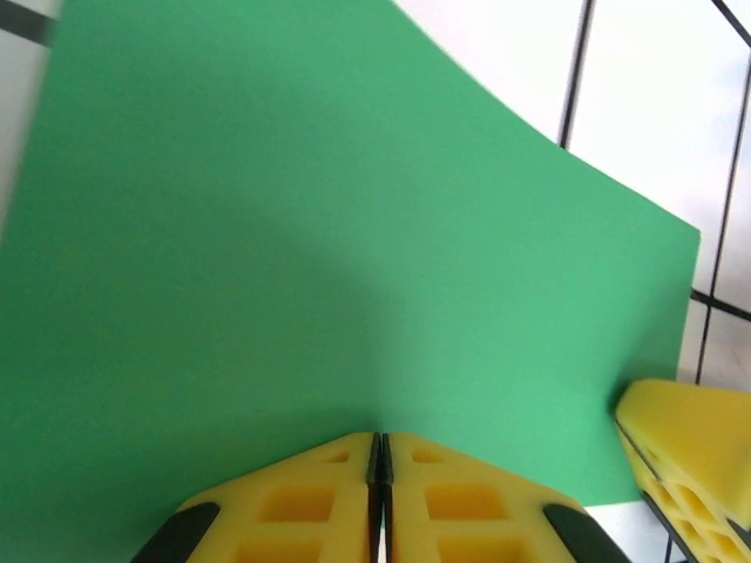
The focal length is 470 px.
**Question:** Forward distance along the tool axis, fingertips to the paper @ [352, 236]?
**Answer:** about 1.5 centimeters

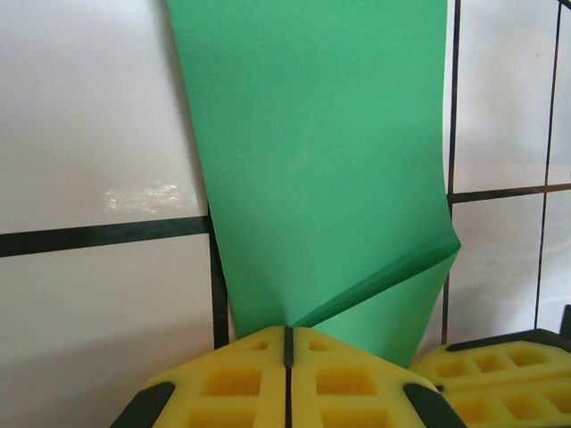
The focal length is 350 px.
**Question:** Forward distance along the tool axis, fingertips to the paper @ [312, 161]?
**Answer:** about 2.2 centimeters

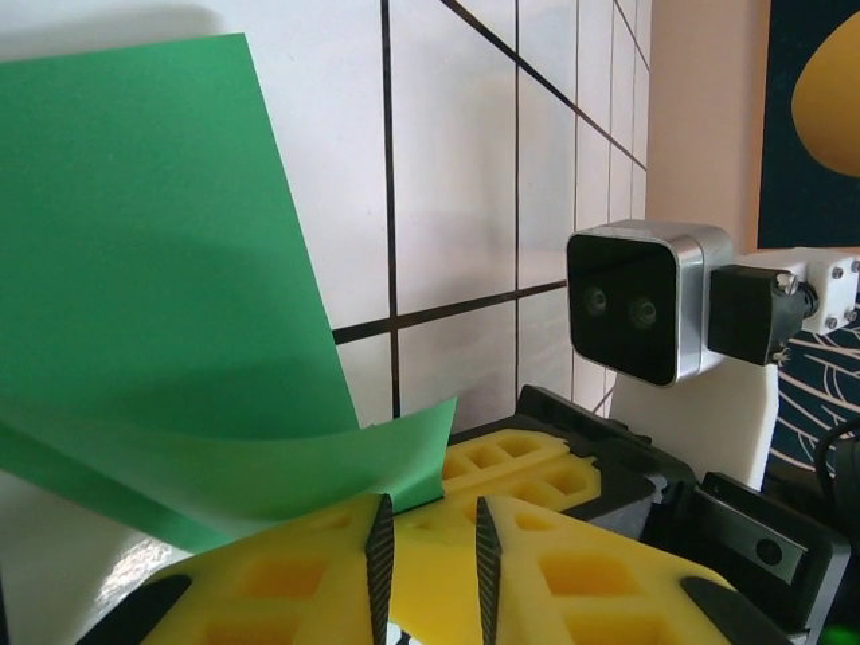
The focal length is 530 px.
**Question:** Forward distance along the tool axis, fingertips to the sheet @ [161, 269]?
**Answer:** about 1.4 centimeters

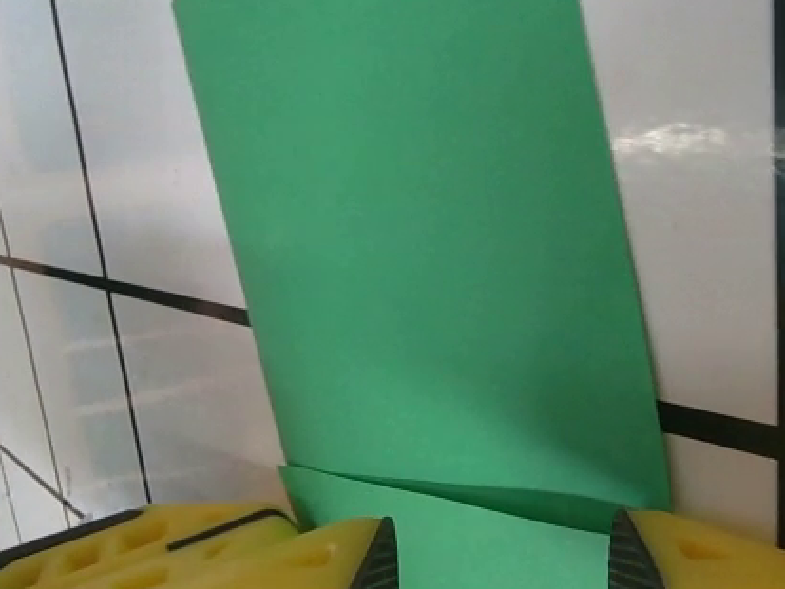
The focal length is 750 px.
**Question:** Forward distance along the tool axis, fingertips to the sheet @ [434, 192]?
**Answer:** about 3.8 centimeters

